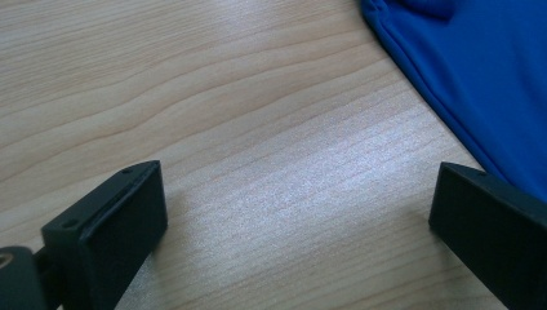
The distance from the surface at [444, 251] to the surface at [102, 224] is 10.1 cm.
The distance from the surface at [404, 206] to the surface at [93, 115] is 13.0 cm.
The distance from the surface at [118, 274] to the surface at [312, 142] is 7.8 cm.
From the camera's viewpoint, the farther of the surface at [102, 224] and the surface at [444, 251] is the surface at [444, 251].
